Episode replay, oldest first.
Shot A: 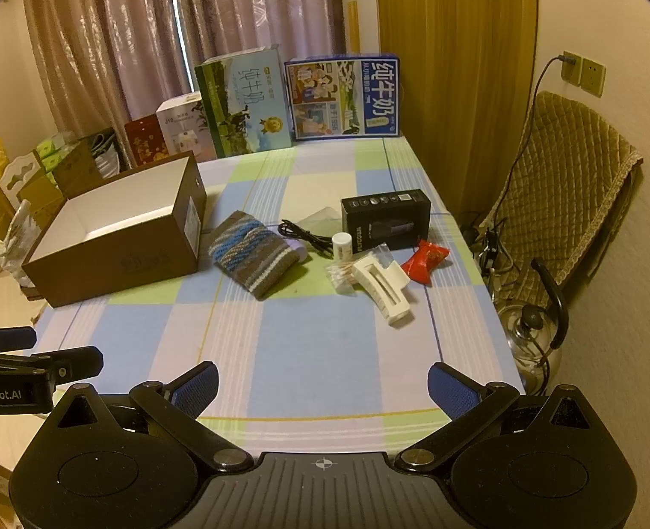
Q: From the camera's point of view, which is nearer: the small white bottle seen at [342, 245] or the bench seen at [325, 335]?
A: the bench
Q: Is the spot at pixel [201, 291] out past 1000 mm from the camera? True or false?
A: false
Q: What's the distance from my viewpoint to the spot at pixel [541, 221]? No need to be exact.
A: 742 mm
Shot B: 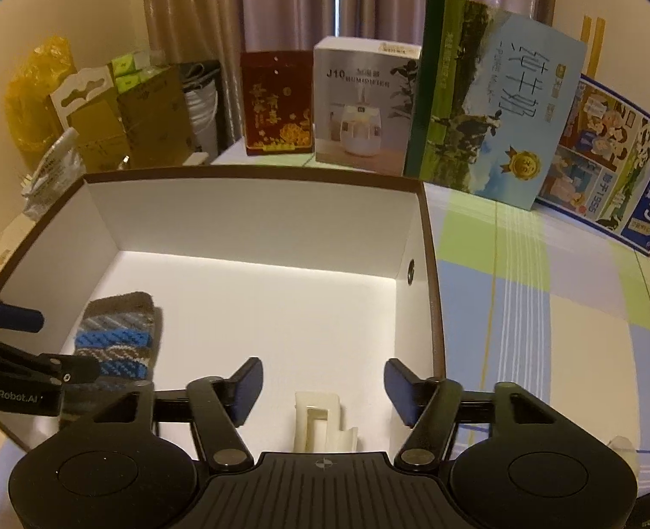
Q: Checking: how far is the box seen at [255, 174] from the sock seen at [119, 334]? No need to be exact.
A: 182 mm
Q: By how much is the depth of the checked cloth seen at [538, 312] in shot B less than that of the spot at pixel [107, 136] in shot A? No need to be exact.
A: 979 mm
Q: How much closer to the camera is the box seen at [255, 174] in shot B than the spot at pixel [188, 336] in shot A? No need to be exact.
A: 158 mm
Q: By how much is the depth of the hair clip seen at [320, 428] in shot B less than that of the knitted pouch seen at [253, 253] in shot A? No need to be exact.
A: 265 mm
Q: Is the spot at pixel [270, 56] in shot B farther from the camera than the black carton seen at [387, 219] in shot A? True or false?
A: false
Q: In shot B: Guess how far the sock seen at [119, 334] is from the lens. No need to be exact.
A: 233 mm
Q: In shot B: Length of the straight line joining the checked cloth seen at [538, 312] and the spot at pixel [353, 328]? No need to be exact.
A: 203 mm
